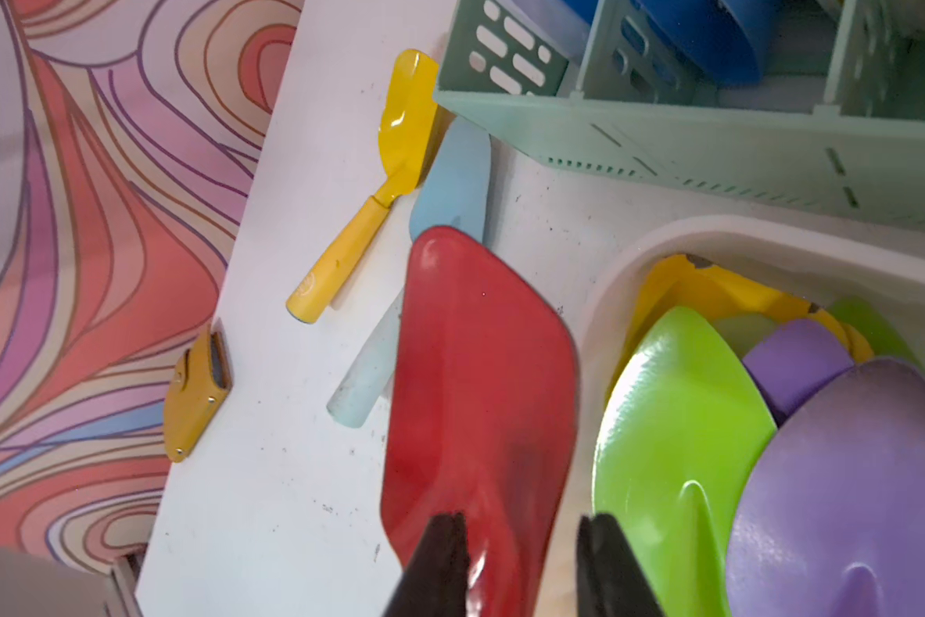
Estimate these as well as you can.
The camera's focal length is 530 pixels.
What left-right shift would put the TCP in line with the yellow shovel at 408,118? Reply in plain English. The off-center distance of the yellow shovel at 408,118 from the gripper centerline is 8.9 centimeters left.
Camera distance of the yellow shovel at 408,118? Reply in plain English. The distance between the lens and the yellow shovel at 408,118 is 36.8 centimeters.
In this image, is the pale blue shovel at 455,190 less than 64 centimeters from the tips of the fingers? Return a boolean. True
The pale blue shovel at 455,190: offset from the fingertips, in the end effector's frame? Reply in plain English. Using the gripper's own axes, the move from the fingertips to the pale blue shovel at 455,190 is 5.1 centimeters left, 3.3 centimeters down and 25.5 centimeters forward.
